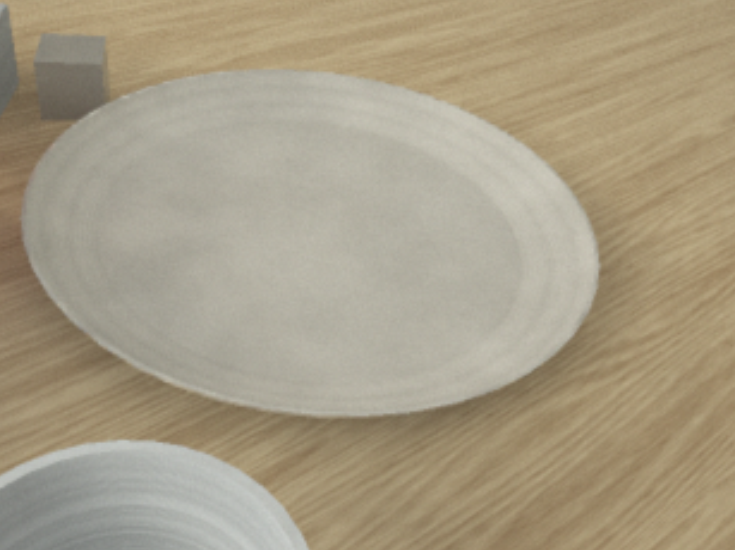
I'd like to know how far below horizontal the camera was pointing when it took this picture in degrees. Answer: 39
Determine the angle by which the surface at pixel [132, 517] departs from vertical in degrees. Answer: 10
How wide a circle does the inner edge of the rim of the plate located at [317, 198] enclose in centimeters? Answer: 26
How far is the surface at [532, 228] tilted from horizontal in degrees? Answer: 21
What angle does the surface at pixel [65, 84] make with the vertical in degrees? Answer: 0
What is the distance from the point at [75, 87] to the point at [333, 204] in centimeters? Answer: 16
